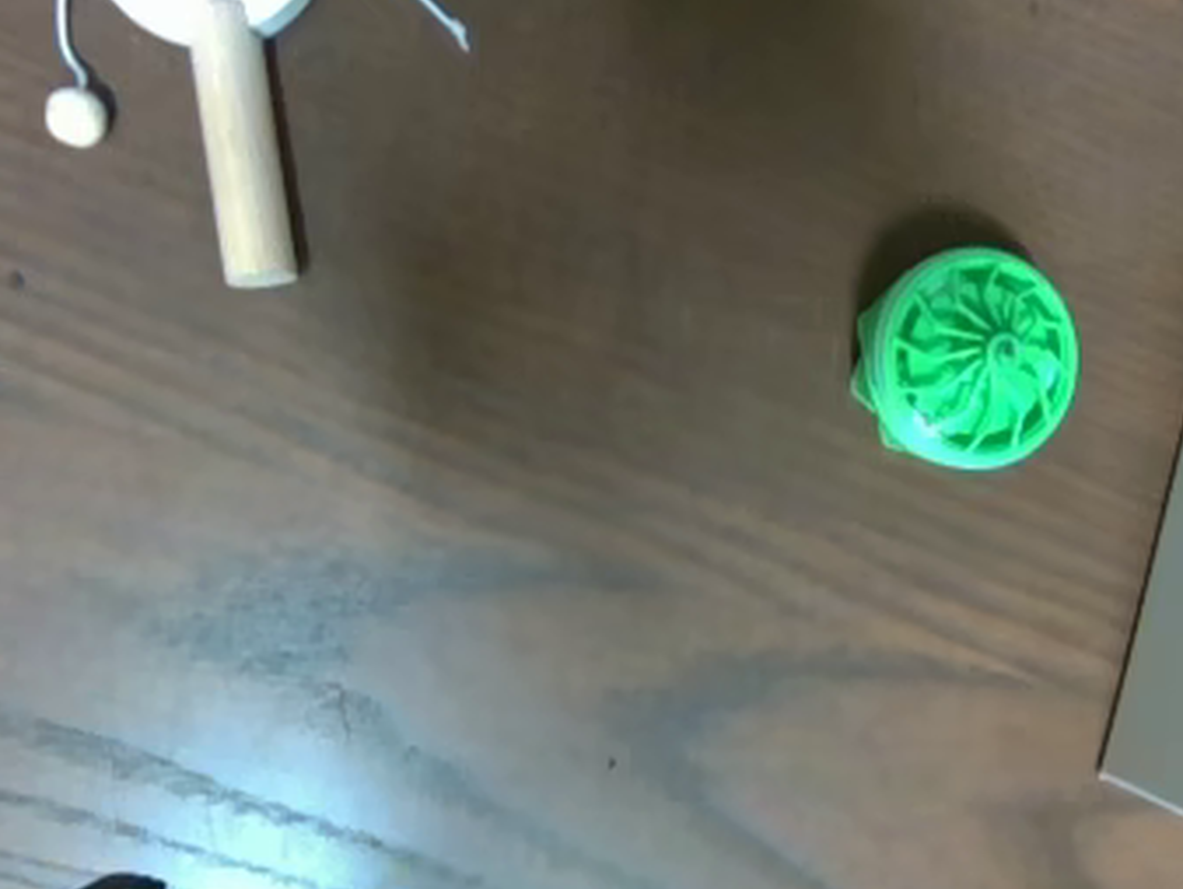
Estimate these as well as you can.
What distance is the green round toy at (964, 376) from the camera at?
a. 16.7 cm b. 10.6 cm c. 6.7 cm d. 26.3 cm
d
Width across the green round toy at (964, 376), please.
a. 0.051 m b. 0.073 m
a
